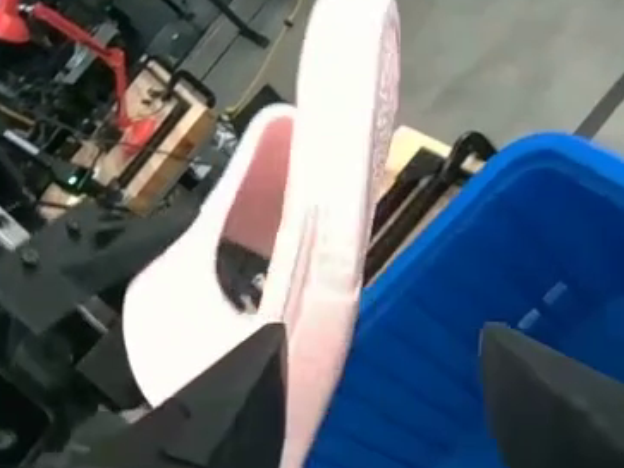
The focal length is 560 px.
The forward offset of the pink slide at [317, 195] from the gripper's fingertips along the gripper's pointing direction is 4 centimetres.
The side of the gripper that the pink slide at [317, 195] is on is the left.
